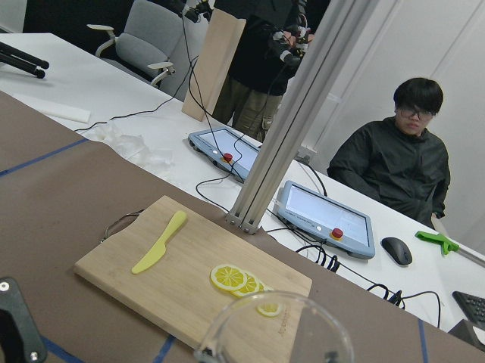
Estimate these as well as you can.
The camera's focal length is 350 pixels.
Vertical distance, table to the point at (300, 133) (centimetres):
23.8
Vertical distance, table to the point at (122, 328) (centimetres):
0.0
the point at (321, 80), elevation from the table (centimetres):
33.1
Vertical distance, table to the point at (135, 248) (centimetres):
1.8
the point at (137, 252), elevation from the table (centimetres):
1.8
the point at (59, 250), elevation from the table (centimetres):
0.0
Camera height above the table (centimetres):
44.2
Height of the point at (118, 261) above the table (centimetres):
1.8
